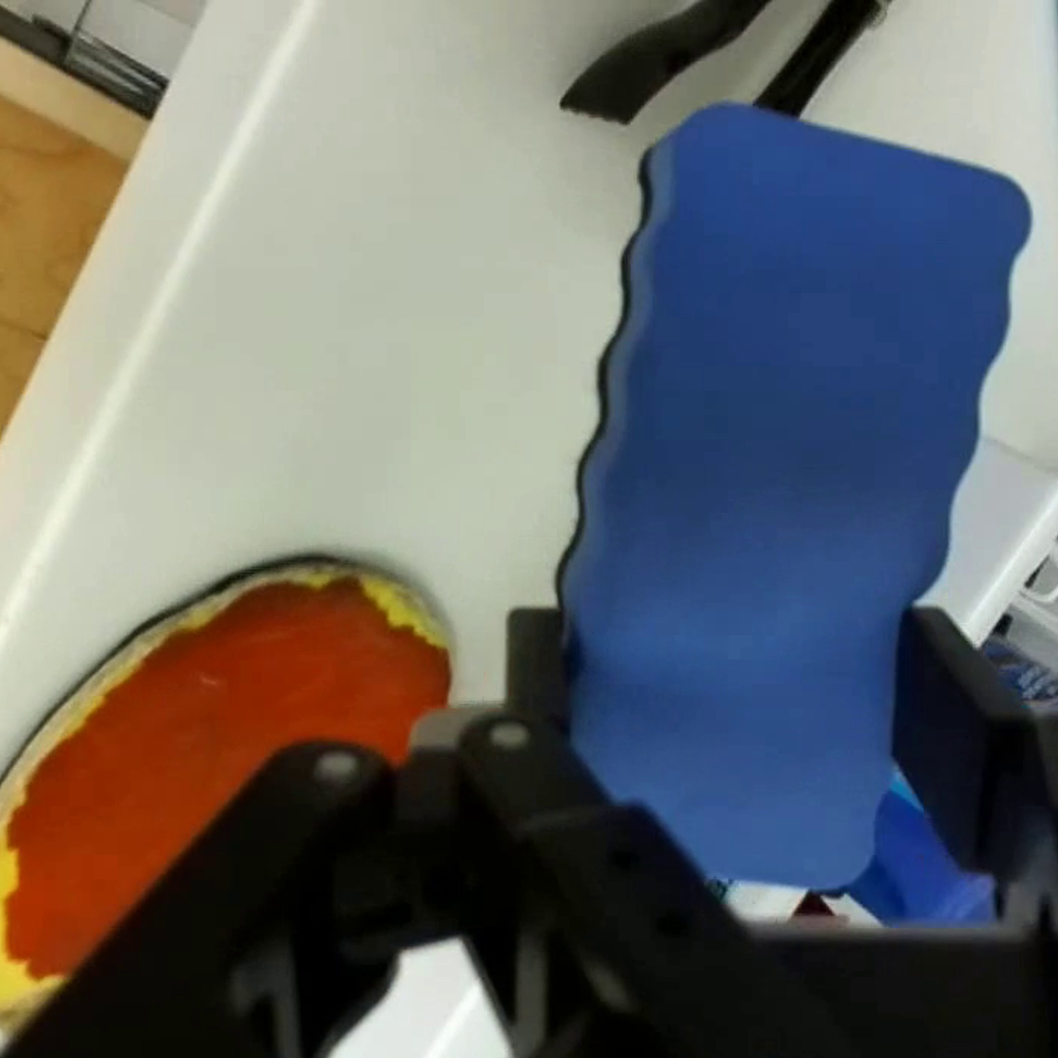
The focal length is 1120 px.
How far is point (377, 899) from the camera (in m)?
0.115
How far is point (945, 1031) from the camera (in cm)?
8.5
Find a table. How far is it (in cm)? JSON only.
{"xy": [402, 397], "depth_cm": 31.5}
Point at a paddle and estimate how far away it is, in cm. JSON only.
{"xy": [188, 748], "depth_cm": 31.1}
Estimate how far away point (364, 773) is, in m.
0.115
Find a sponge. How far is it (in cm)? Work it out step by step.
Pixel: (797, 411)
Edges: (585, 457), (946, 540)
Size in pixels = √((946 − 585)² + (540 − 457)²) = 370 px
Actual size ≈ 5.3 cm
Distance = focal length × actual size / size in pixels = 1120 × 5.3 / 370 = 16.0 cm
